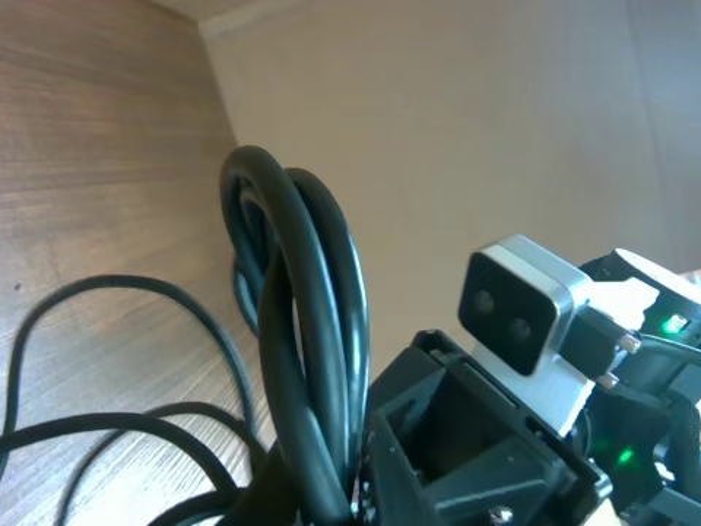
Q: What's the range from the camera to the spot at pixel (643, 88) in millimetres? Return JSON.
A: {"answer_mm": 700}
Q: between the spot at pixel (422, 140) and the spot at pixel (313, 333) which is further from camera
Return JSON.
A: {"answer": "spot at pixel (422, 140)"}
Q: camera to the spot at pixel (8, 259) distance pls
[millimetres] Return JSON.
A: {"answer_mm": 387}
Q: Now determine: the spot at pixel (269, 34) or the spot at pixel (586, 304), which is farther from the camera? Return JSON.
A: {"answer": "spot at pixel (269, 34)"}
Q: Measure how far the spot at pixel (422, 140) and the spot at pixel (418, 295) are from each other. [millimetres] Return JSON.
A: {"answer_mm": 271}
